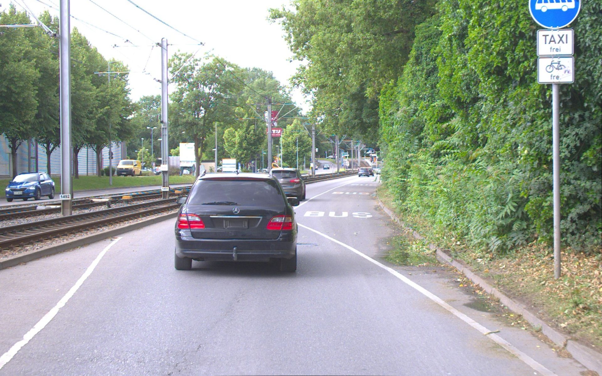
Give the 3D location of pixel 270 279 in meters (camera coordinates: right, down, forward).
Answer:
(-0.39, 1.32, 14.87)

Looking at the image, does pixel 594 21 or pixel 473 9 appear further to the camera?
pixel 473 9

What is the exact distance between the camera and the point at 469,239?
18.6 metres

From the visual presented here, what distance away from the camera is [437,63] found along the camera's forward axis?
2588 centimetres

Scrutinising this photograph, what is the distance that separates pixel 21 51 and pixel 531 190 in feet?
195

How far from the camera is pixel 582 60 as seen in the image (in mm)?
12546

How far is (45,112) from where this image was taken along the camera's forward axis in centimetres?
7797

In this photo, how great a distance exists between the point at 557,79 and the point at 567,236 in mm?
2606

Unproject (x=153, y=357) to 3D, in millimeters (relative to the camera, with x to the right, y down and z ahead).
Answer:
(-1178, 1400, 8720)

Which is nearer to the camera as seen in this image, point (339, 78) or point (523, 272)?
point (523, 272)

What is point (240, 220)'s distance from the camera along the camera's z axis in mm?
14352

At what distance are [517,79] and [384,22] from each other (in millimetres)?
19418

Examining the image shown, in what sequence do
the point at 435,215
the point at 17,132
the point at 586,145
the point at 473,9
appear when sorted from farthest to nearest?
the point at 17,132
the point at 435,215
the point at 473,9
the point at 586,145

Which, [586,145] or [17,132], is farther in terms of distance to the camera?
[17,132]

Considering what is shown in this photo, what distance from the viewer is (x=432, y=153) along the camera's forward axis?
90.1ft

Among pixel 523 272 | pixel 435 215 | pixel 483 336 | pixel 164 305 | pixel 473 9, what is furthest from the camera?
pixel 435 215

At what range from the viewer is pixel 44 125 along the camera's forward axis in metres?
77.2

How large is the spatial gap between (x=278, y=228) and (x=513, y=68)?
385 cm

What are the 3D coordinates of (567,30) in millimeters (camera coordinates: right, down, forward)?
(3142, -1792, 12591)

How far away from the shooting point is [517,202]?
15566mm

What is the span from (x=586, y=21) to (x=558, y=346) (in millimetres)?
4748

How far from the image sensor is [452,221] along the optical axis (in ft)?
66.4

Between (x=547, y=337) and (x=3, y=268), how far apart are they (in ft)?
26.7
